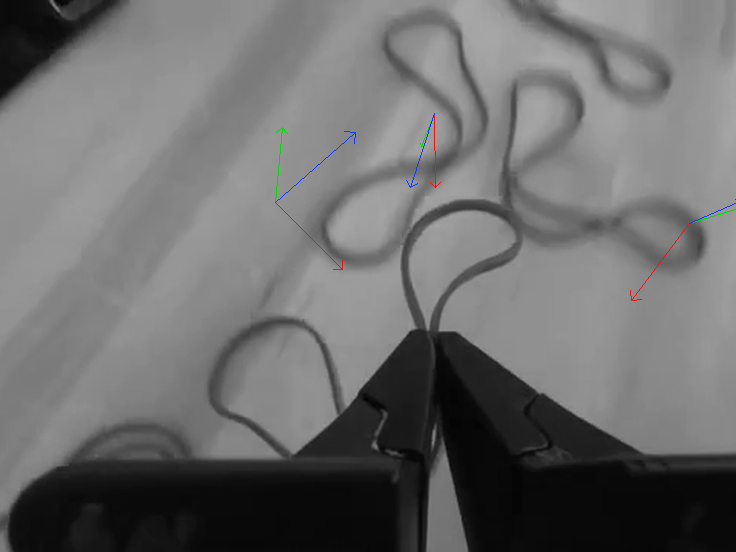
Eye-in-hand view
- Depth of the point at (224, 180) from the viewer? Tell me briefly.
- Maybe 18.3 cm.
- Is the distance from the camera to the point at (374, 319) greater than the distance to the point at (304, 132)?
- No.
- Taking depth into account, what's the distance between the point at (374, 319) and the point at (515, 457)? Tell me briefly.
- Close to 9.7 cm.
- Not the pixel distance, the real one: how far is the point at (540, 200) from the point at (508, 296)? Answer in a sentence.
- My estimate is 4.3 cm.
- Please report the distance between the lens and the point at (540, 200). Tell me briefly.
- Somewhere near 18.0 cm.
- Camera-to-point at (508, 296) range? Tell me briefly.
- 16.1 cm.
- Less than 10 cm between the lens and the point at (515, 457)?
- Yes.
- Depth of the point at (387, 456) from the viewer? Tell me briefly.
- 5.8 cm or so.
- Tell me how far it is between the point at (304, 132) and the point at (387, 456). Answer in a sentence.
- It's about 15.8 cm.
